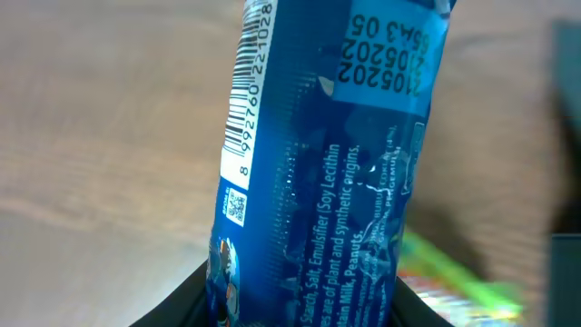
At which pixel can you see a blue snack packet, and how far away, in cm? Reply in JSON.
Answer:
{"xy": [327, 173], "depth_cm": 6.0}

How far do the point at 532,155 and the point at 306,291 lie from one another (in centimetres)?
33.7

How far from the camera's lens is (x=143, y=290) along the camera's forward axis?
0.855 feet

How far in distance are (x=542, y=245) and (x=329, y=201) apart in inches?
12.68

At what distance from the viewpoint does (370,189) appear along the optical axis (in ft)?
0.202

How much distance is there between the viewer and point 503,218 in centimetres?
28.1

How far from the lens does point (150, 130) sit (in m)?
0.293

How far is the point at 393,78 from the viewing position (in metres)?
0.061

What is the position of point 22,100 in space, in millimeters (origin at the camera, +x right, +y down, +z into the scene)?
(-276, -65, 297)

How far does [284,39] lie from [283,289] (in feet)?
0.169

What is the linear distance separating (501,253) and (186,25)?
0.393m

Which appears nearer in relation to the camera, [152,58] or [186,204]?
[186,204]

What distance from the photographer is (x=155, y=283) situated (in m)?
0.262

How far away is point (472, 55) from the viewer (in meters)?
0.319

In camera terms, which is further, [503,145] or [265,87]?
[503,145]

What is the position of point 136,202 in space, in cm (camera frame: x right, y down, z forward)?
(-14.8, 3.6, 27.7)

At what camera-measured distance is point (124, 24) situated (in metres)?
0.319
